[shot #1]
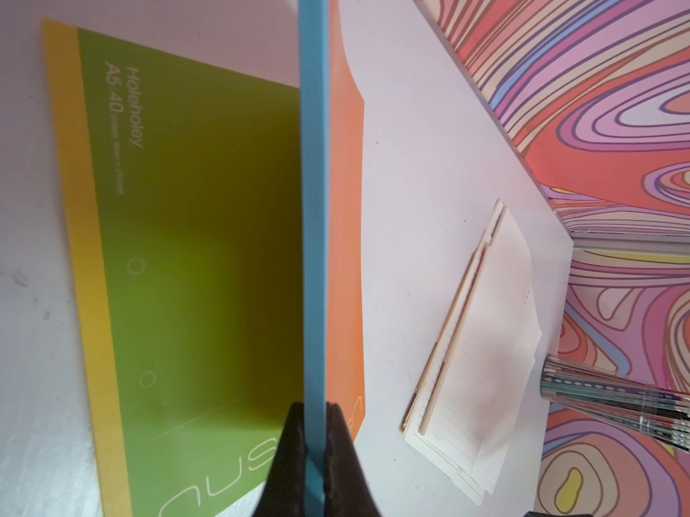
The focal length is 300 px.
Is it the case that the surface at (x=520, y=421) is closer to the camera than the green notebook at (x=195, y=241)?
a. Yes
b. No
b.
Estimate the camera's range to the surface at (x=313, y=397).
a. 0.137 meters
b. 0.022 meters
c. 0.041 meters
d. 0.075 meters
d.
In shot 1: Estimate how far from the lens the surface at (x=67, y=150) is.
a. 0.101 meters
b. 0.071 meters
a.
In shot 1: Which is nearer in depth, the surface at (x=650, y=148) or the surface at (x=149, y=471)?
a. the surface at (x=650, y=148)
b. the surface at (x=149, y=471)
b.
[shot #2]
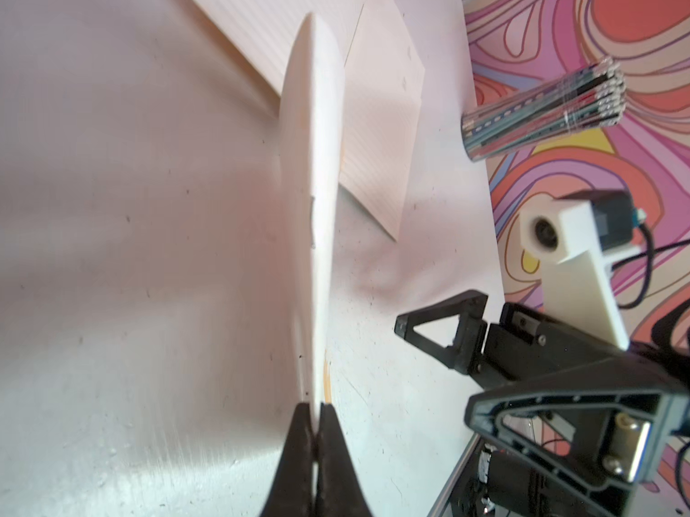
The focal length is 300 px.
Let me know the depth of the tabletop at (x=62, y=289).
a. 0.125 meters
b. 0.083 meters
a.
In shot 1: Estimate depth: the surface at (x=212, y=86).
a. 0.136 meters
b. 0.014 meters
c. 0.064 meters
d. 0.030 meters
a.
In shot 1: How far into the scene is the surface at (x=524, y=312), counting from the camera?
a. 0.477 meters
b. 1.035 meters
a.
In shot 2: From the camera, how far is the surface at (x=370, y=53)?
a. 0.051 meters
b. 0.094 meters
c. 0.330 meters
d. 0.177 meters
c.
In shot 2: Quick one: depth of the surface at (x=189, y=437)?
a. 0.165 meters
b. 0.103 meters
a.
